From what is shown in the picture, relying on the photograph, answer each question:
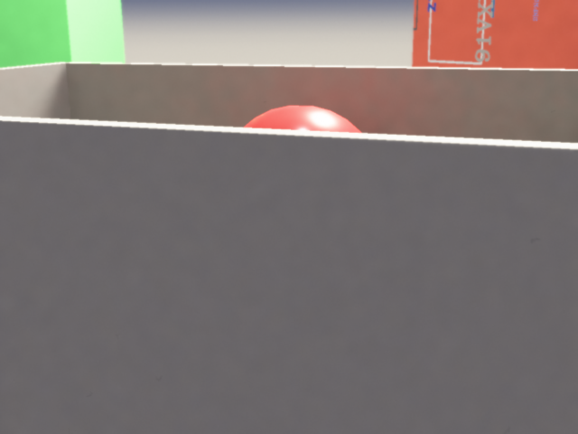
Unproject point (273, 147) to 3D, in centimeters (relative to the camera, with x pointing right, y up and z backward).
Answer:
(-0.3, 1.4, -14.6)

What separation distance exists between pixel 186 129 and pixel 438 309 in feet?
0.210

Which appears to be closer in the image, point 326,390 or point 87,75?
point 326,390

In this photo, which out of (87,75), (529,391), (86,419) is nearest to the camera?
(529,391)

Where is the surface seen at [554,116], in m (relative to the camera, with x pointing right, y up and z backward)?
(0.114, 0.043, -0.307)

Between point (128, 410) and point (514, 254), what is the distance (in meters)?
0.102

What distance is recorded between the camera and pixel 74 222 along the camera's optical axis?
0.169 m

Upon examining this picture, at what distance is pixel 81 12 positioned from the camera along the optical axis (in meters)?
1.421

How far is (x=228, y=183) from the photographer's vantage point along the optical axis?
15.1cm

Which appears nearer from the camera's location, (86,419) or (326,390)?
(326,390)

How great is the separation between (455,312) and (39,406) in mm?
114

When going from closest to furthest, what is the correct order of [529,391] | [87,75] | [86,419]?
[529,391]
[86,419]
[87,75]

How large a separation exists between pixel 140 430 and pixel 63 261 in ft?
0.151

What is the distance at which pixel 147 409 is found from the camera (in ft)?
0.575

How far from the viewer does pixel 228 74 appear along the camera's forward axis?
13.99 inches

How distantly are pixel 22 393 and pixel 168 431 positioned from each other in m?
0.044

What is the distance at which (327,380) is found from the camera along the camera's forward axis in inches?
6.12

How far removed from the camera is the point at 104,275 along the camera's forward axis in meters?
0.169

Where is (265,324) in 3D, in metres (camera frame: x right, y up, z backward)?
(-0.005, -0.024, -0.157)

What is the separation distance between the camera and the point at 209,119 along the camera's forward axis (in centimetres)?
36.5

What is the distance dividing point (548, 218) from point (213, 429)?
0.091 meters

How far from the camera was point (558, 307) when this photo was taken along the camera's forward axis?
134mm

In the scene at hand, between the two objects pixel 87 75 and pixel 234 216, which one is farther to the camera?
pixel 87 75
